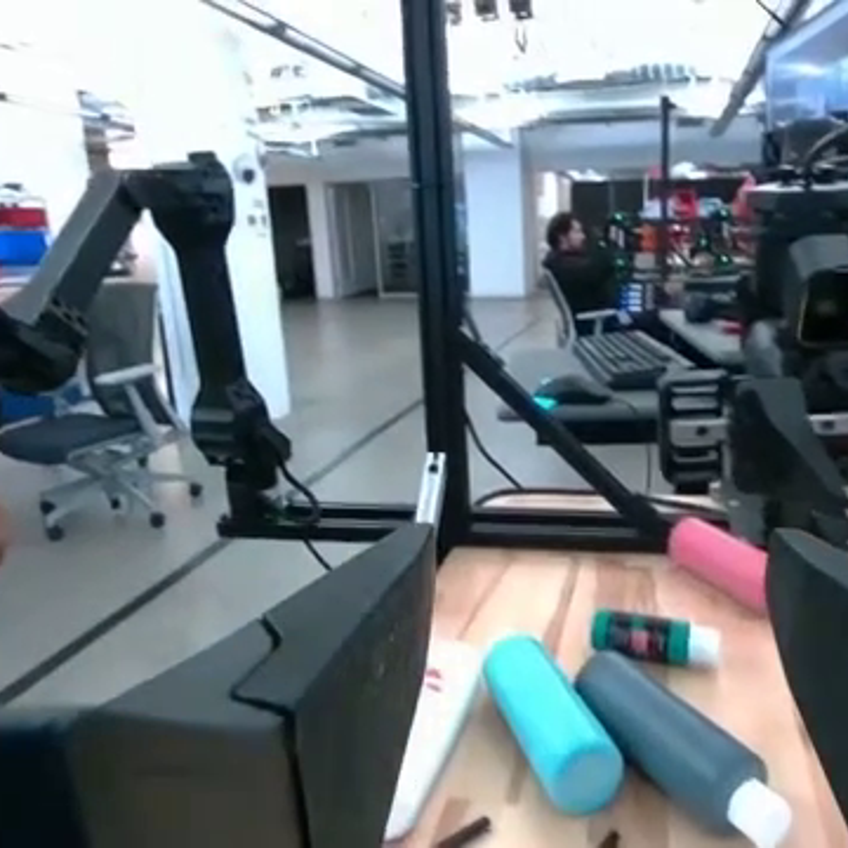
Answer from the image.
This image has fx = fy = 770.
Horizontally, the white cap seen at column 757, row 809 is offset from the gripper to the right.
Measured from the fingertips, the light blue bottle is 15.0 in away.
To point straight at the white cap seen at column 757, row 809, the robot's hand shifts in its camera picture down.
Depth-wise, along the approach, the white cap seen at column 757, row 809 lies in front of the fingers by 8.3 in.
